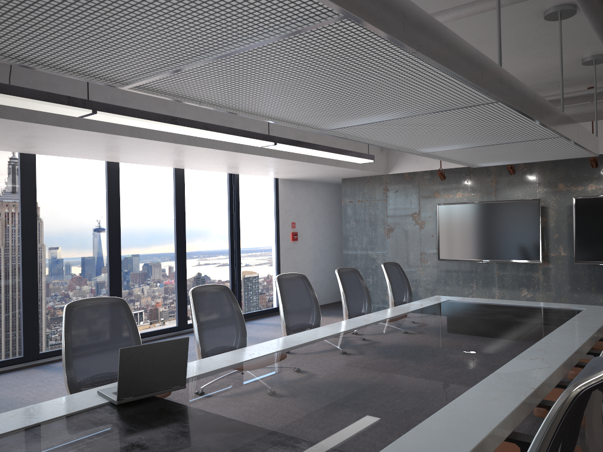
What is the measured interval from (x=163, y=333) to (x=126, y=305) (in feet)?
15.3

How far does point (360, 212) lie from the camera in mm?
9771

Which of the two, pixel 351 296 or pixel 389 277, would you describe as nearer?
pixel 351 296

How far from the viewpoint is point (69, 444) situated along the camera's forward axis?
2.05m

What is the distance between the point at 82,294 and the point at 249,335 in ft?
8.03

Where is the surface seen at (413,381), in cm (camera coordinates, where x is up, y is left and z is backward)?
(-83, -60, -280)

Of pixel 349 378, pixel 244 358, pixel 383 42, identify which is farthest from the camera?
pixel 244 358

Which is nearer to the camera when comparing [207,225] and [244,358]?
[244,358]

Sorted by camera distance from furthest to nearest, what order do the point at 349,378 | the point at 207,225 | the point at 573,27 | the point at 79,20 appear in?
the point at 207,225 → the point at 573,27 → the point at 349,378 → the point at 79,20

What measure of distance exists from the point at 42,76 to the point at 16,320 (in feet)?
10.3

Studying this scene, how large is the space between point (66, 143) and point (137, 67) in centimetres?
362

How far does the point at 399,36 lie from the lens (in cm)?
203

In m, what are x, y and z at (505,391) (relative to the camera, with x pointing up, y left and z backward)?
(-0.82, -1.00, -2.57)

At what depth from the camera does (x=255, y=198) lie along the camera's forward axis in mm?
9428

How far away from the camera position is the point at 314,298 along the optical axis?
4940mm

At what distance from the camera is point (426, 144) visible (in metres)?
4.70

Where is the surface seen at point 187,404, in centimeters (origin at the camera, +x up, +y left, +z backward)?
(-85, 54, -249)

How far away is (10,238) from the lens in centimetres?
617

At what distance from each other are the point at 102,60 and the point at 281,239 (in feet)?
25.4

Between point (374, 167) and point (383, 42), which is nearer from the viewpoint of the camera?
point (383, 42)

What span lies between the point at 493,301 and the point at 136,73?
4545 mm

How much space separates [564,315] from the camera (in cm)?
469

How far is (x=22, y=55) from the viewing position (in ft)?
7.07
